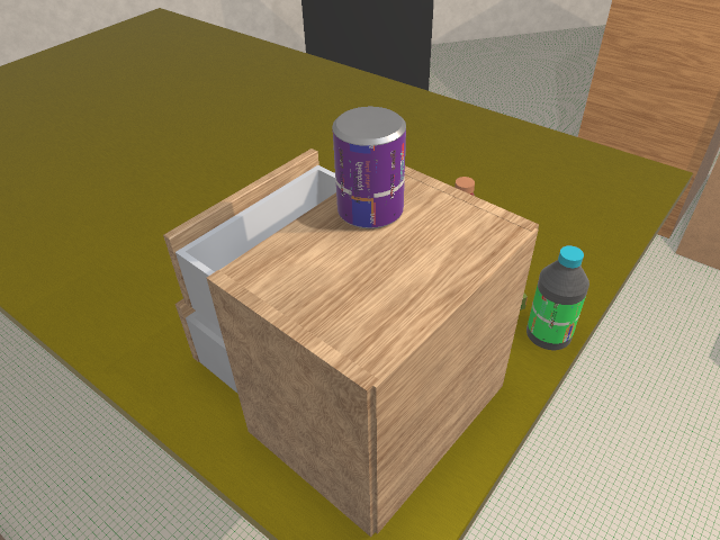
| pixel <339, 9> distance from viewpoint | 2636 mm. |
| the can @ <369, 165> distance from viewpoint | 587 mm. |
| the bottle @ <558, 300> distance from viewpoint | 804 mm. |
